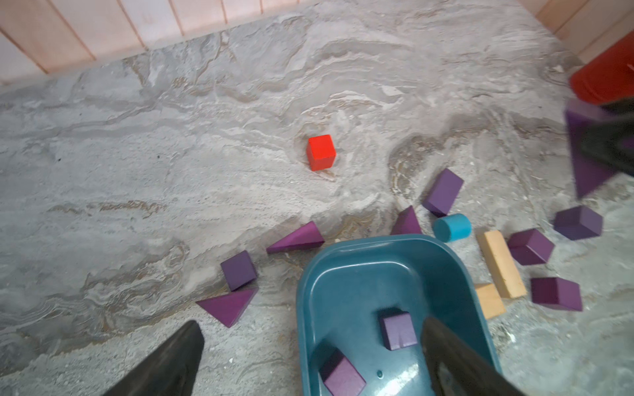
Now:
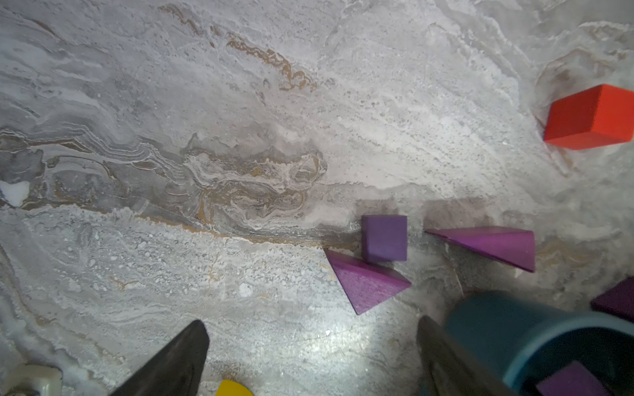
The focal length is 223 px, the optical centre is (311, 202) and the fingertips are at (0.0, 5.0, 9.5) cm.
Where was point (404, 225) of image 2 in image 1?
[247, 256]
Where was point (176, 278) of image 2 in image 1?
[95, 388]
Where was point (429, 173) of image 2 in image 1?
[256, 219]
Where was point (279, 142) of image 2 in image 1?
[152, 249]
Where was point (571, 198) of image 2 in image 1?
[343, 190]
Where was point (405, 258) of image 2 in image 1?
[258, 275]
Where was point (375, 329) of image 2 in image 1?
[265, 336]
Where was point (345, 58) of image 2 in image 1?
[180, 184]
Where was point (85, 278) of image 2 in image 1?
out of view
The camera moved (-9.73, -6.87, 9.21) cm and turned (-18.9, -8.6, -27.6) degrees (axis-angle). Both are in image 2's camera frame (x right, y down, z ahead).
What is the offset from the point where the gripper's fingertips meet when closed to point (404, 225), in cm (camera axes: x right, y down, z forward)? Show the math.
Same point in image 1: (247, 256)
Lens distortion: small
Corrected for the turn = (247, 256) rotated by (18.9, 8.6, 27.6) degrees = (282, 157)
Shift in x = 282 - 404 = -122 px
Pixels from centre = 282 - 311 = -29 px
Depth = (focal length * move right - pixels from centre * move ahead) / shift = (223 * (-9.73) - (-29) * 9.21) / (-122) = (-2169.79 - (-267.09)) / (-122) = -1902.7 / (-122) = 15.6 cm
Right of the camera = (x - centre x) * depth / focal length = (404 - 311) * 15.6 / 223 = 6.5 cm
Down from the camera = (y - centre y) * depth / focal length = (225 - 202) * 15.6 / 223 = 1.6 cm
From the fingertips = (right, down, depth) - fingertips = (6.5, 1.6, 15.6) - (0.0, 5.0, 9.5) = (6.5, -3.4, 6.1) cm
Between the fingers? no
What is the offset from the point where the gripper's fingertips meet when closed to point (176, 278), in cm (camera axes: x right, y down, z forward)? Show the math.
Same point in image 1: (95, 388)
Lens distortion: small, but non-square pixels can throw off triangulation
Depth ≈ 16.4 cm
Right of the camera ≈ -10.0 cm
Down from the camera ≈ 5.2 cm
From the fingertips = (right, down, depth) - fingertips = (-10.0, 5.2, 16.4) - (0.0, 5.0, 9.5) = (-10.0, 0.2, 6.9) cm
Between the fingers? no
